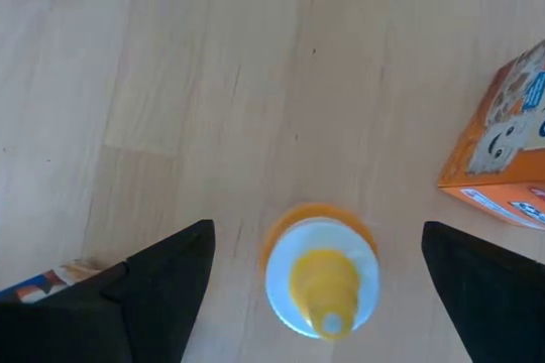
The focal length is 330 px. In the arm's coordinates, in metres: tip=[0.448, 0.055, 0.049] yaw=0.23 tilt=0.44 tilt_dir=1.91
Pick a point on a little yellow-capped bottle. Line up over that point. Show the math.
Little yellow-capped bottle: at (322, 271)
Going straight down, the gripper lands at: (322, 235)
Gap right in the picture: about -0.002 m
Gap up in the picture: about -0.004 m
Picture right, in the arm's axes = (cos(yaw), sin(yaw)) = (cos(0.23), sin(0.23)) = (0.974, 0.228)
Picture up, in the arm's axes = (-sin(yaw), cos(yaw)) = (-0.228, 0.974)
Move = gap right * picture right + gap up * picture up = -0.002 * (0.974, 0.228) + (-0.004) * (-0.228, 0.974) = (-0.001, -0.004) m
New position = tip + move = (0.448, 0.055) + (-0.001, -0.004) = (0.447, 0.051) m
Length of the move = sqrt((-0.001)^2 + (-0.004)^2) = 0.004 m
Lined up before moving (within 0.02 m)? 0.004 < 0.02, so yes
